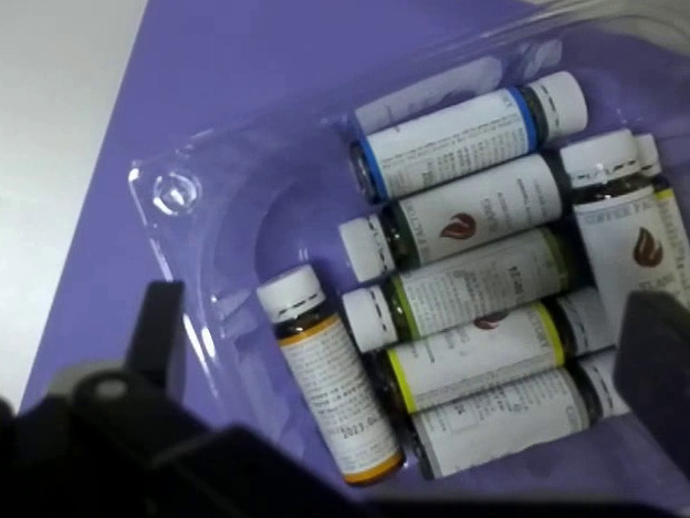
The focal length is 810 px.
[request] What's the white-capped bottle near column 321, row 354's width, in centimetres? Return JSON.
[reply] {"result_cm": 2.4}
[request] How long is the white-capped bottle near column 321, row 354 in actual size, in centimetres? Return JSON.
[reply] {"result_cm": 7.8}
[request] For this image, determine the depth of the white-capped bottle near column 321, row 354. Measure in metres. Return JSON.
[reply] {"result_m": 0.281}
